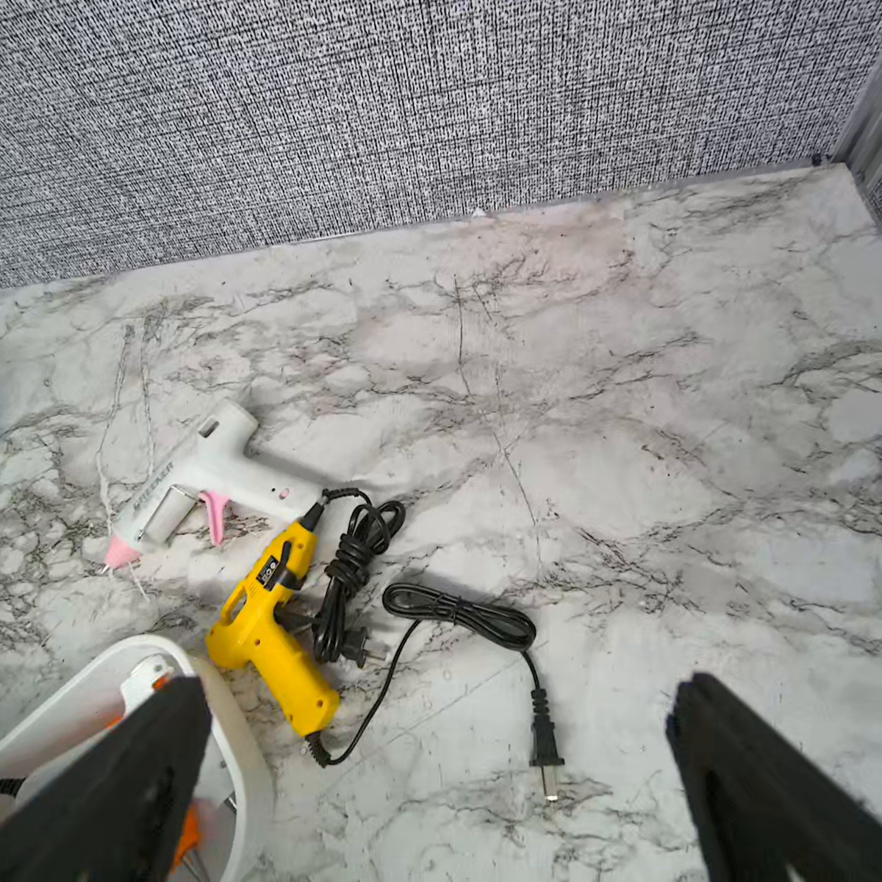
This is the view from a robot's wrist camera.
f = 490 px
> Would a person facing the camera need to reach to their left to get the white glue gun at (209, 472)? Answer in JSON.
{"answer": "no"}
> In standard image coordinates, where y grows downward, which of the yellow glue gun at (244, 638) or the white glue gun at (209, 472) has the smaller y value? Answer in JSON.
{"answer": "the white glue gun"}
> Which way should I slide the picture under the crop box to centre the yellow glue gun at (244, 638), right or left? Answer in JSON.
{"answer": "right"}
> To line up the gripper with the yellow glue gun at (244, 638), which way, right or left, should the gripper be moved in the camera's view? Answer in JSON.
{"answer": "left"}
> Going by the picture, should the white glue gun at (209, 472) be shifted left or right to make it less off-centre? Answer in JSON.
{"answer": "right"}
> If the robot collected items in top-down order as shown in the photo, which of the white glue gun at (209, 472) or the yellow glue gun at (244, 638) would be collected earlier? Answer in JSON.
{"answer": "the white glue gun"}
